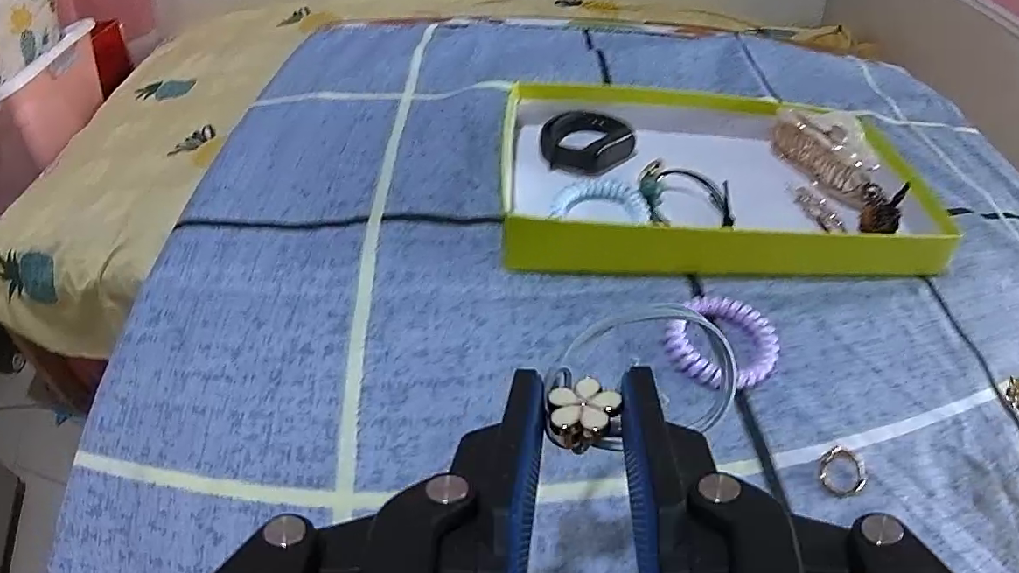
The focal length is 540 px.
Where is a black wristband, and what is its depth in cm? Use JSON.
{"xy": [613, 147], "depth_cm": 33.0}
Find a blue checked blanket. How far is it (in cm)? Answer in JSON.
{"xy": [326, 321], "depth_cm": 22.5}
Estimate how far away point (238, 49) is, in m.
1.06
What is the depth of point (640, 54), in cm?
46.1
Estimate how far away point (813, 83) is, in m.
0.50
